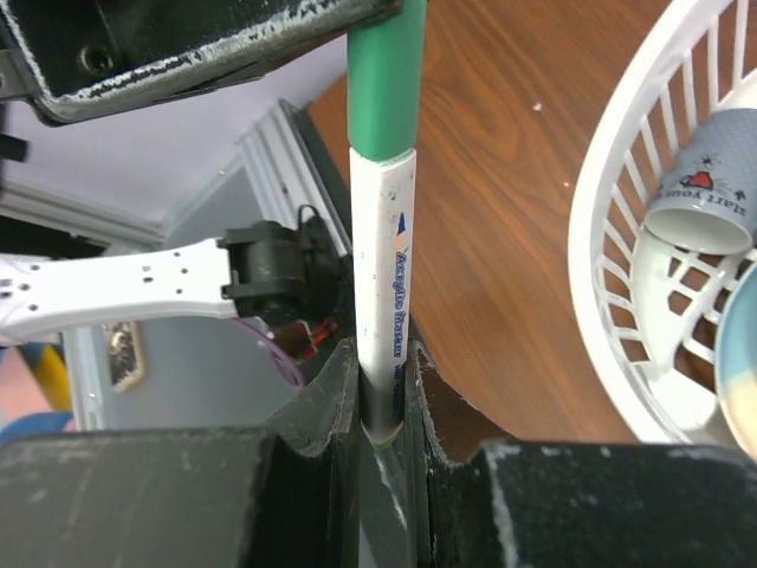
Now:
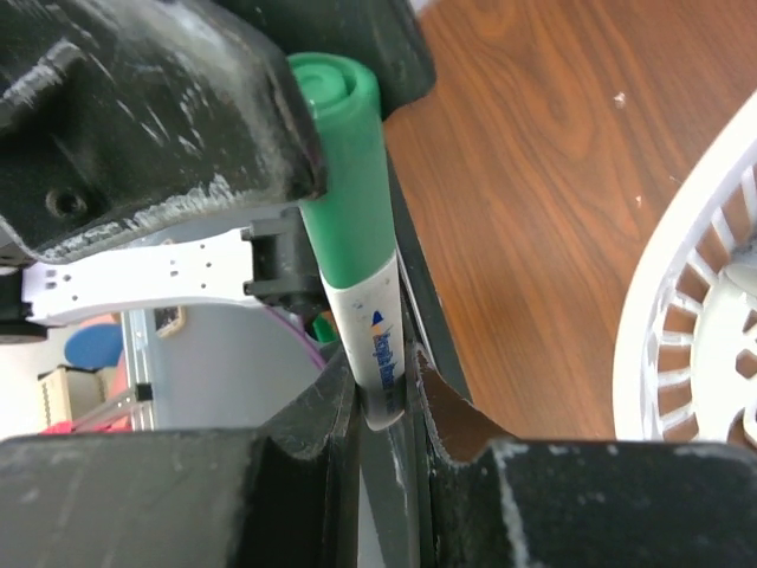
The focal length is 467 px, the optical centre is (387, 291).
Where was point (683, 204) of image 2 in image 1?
[600, 140]
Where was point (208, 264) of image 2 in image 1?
[184, 270]
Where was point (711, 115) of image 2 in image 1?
hidden
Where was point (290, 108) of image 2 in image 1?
moved
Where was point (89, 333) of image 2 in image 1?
[19, 425]
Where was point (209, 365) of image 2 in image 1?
[173, 410]
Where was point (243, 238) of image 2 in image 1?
[218, 246]
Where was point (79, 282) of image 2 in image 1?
[53, 296]
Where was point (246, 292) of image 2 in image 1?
[223, 297]
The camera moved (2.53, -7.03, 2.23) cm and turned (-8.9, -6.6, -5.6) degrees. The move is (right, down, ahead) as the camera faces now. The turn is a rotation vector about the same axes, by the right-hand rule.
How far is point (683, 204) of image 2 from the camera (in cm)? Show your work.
Match in image 1: (600, 140)
Lens distortion: small
With the camera's turn undone = (600, 140) rotated by (8.9, 6.6, 5.6) degrees = (706, 69)
Shift in y = 69 − 204 = -135 px
Pixels from centre = 69 − 291 = -222 px
Depth = (focal length × move down − pixels from centre × move ahead) ÷ shift = (467 × (-7.03) − (-222) × 2.23) ÷ (-135) = (-3283.01 − (-495.06)) ÷ (-135) = -2787.95 ÷ (-135) = 20.7 cm
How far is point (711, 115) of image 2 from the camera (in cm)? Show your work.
Match in image 1: hidden, so can't triangulate
Depth ≈ 33.9 cm
